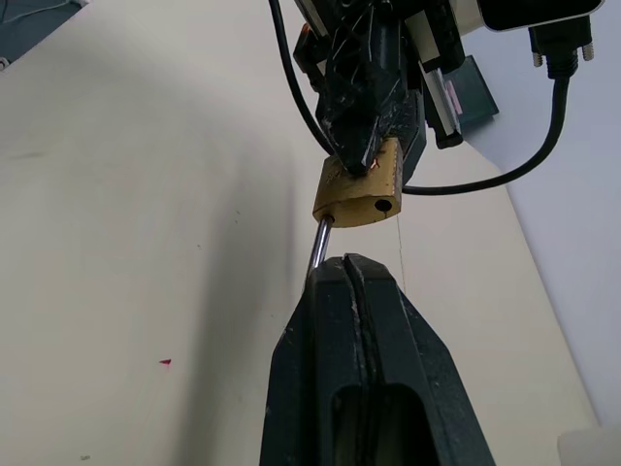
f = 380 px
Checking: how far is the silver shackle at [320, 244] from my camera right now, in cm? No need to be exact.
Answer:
12 centimetres
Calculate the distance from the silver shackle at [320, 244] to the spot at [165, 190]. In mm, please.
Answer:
169 millimetres
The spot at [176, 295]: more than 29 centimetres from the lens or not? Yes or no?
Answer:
no
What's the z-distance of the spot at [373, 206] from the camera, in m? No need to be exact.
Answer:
0.11 metres
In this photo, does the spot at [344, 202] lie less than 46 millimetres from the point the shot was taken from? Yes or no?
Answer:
no
